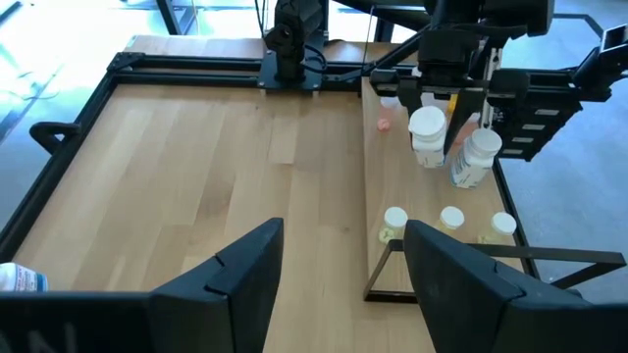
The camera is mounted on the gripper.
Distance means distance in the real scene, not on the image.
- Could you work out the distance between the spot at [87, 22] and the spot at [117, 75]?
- 2178 mm
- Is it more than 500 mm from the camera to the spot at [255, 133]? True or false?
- true
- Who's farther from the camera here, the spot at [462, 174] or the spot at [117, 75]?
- the spot at [117, 75]
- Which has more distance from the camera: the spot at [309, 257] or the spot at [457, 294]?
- the spot at [309, 257]
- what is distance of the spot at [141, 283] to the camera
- 432 mm
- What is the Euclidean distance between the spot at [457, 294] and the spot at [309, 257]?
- 397 mm
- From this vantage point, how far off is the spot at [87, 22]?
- 2211 mm
